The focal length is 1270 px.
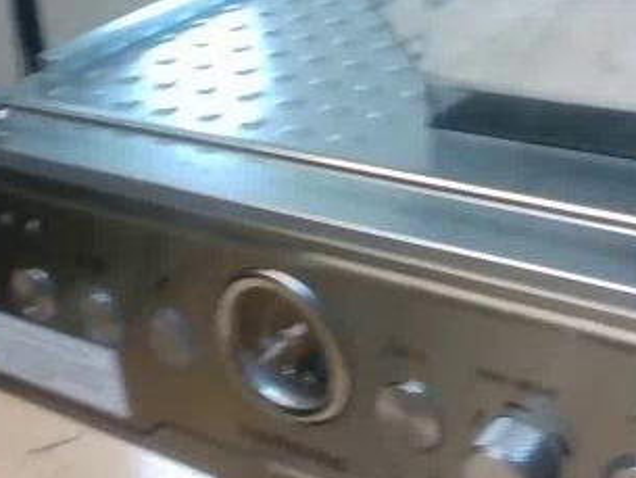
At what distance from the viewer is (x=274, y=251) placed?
327 mm

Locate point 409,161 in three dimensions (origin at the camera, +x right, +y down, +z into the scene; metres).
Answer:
(0.024, -0.020, 0.335)

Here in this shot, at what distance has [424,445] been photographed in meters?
0.321

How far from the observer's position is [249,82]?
0.410 m

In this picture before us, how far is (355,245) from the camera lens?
30.8 cm

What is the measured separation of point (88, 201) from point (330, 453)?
0.330 feet

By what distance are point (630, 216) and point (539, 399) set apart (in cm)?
4.9

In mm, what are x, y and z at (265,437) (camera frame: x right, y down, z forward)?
(-15, 56, 362)

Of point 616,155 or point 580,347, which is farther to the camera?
point 616,155

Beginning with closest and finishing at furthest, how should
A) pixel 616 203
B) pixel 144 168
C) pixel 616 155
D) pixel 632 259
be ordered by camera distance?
pixel 632 259 → pixel 616 203 → pixel 616 155 → pixel 144 168

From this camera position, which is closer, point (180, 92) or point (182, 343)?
point (182, 343)

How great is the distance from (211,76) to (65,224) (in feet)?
0.244

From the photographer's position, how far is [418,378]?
12.31 inches

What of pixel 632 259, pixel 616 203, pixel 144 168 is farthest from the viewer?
pixel 144 168

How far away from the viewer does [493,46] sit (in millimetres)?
327

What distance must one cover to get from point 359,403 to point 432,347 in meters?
0.034

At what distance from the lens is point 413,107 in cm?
37.0

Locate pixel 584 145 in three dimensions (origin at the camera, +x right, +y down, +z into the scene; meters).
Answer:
(0.069, -0.024, 0.328)

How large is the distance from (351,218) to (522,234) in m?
0.043

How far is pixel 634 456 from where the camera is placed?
0.921 feet

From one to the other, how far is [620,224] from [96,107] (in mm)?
196

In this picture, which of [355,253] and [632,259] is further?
[355,253]

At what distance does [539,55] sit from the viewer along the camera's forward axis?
320 millimetres
